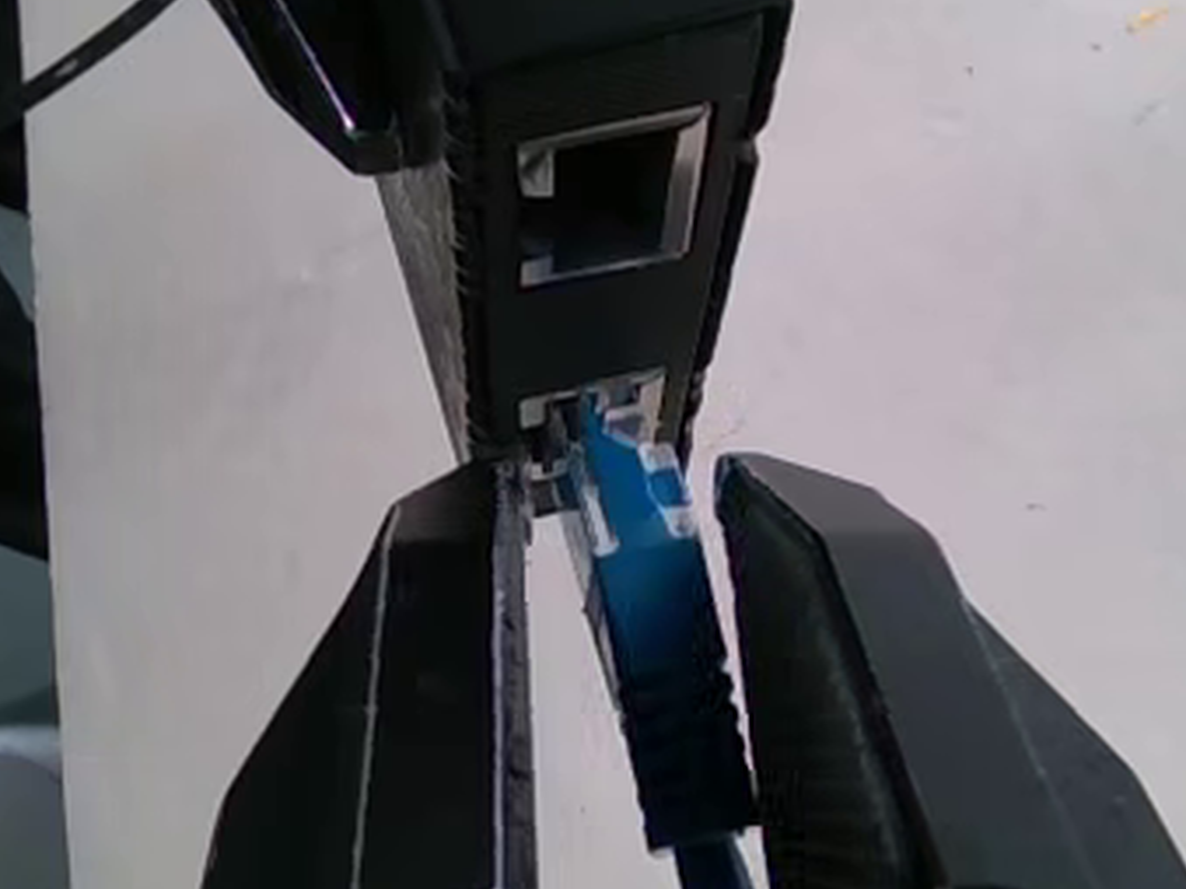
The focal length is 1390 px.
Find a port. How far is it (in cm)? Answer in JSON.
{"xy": [606, 197], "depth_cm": 8.6}
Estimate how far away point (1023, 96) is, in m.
0.257
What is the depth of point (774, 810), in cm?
8.1
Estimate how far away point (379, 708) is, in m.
0.071
